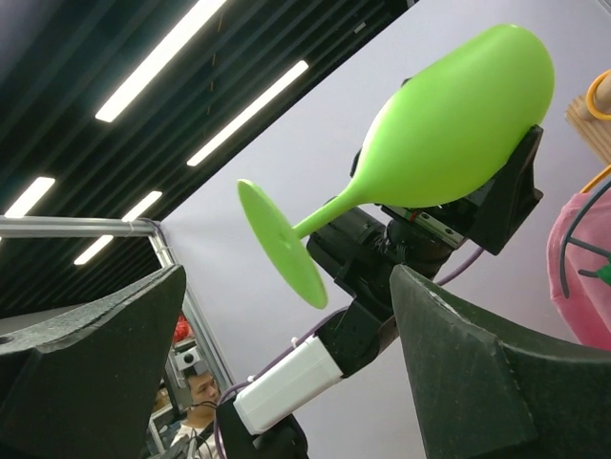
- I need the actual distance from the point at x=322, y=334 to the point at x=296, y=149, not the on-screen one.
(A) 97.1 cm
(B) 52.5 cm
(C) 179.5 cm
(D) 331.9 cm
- B
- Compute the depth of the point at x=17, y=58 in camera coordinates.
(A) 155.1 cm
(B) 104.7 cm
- A
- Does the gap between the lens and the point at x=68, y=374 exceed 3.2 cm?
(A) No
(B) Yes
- B
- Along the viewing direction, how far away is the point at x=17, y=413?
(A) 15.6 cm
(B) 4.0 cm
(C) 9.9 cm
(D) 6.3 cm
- D
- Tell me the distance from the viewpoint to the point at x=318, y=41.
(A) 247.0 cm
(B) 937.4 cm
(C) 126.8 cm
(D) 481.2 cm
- A
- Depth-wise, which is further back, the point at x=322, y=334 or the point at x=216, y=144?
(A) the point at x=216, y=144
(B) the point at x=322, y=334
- A
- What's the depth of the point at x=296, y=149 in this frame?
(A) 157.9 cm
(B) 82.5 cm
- B
